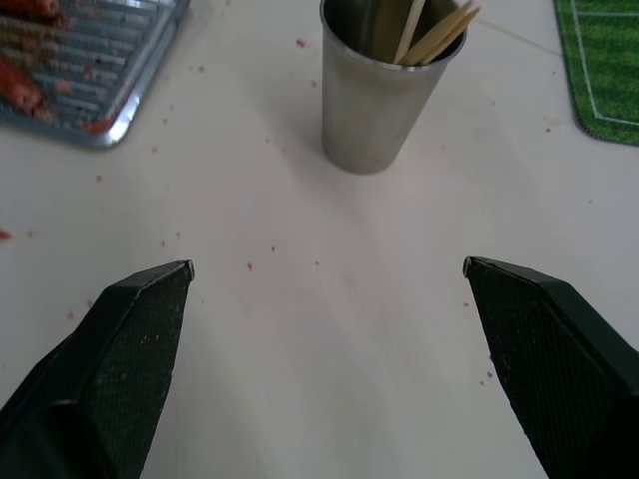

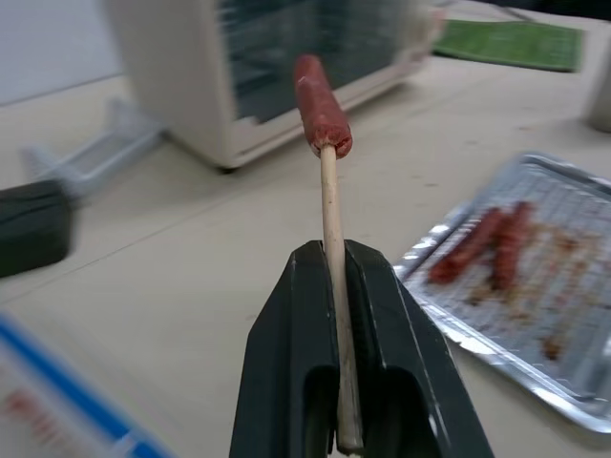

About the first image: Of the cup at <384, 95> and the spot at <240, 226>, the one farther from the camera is the spot at <240, 226>.
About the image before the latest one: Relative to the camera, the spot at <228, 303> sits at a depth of 20.0 centimetres.
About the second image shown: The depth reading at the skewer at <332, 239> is 8.9 centimetres.
